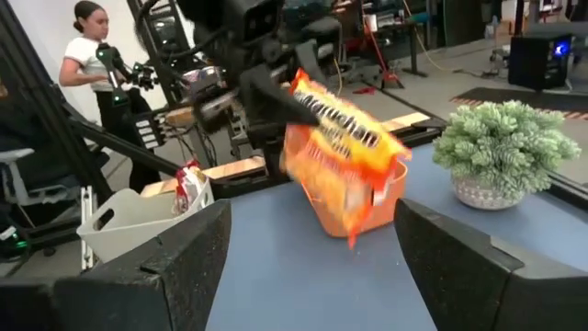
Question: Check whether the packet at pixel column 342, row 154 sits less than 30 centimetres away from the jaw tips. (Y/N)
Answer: Y

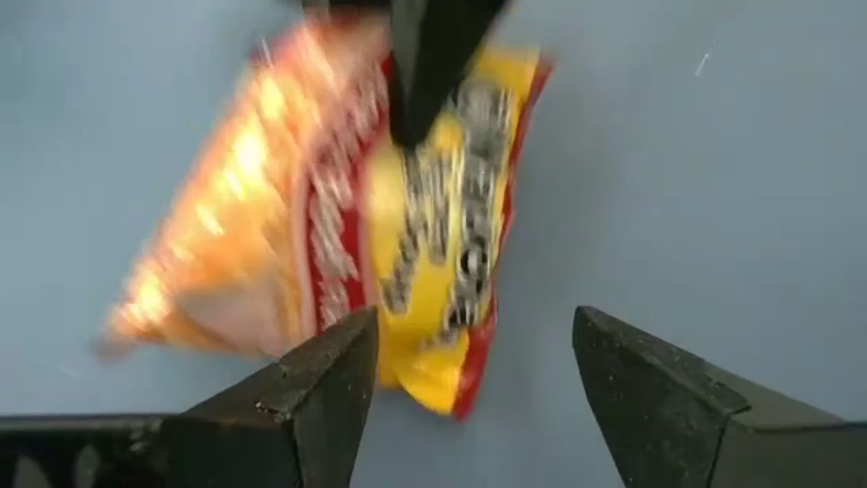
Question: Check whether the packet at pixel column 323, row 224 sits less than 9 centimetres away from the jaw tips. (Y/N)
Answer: Y

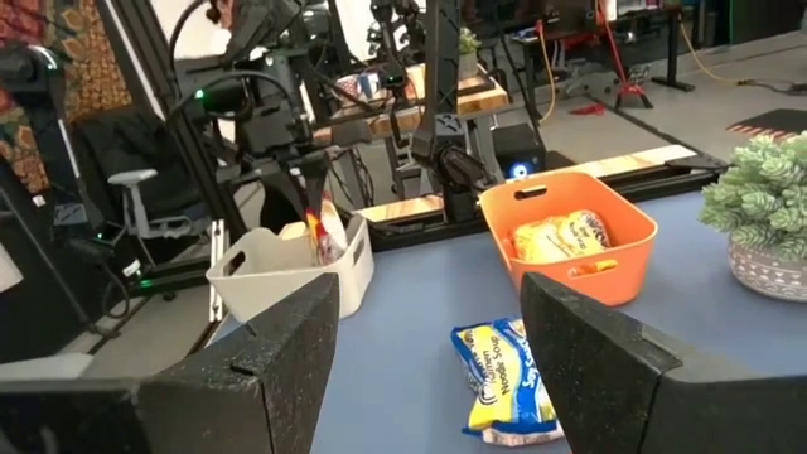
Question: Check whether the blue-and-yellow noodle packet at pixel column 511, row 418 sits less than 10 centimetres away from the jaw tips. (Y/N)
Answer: N

